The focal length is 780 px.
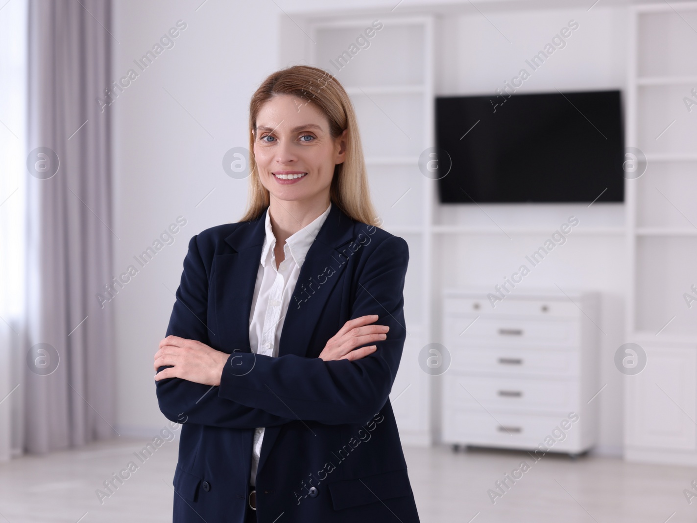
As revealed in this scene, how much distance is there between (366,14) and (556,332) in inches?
86.6

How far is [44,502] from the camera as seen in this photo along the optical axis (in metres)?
3.57

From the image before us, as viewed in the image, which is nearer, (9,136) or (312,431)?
(312,431)

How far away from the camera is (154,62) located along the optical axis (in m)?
4.92

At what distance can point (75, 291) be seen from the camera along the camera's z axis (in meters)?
4.69

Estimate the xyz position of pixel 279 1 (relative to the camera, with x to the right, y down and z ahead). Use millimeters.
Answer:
(-418, -1572, 4725)

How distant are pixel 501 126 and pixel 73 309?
2834 millimetres

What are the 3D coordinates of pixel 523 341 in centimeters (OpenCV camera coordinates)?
(102, 47, 454)

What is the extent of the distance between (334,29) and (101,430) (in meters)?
2.97

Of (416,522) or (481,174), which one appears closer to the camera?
(416,522)

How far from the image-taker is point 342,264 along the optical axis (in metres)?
1.49

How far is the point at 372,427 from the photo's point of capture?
4.69 feet

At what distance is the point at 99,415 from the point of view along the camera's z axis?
4.92 m

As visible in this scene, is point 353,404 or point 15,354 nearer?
point 353,404

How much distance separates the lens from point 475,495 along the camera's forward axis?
3.78 meters

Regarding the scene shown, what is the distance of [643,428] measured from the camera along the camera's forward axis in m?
4.46

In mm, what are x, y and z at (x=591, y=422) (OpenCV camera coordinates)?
(1450, 960, 4674)

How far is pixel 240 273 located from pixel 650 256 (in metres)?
3.76

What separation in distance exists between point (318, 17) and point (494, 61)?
113 cm

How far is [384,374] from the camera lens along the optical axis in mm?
1469

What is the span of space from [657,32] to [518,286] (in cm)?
170
